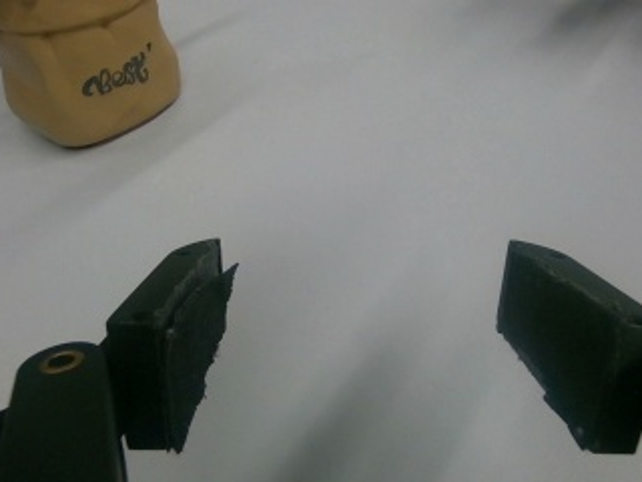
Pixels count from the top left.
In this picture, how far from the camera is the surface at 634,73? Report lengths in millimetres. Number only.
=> 284
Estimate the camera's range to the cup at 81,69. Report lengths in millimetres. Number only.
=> 192
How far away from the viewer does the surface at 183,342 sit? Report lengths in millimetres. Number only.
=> 75
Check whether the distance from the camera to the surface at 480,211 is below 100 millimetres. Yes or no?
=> No.
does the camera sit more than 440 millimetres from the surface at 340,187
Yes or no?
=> No.
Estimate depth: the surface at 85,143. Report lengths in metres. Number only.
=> 0.219
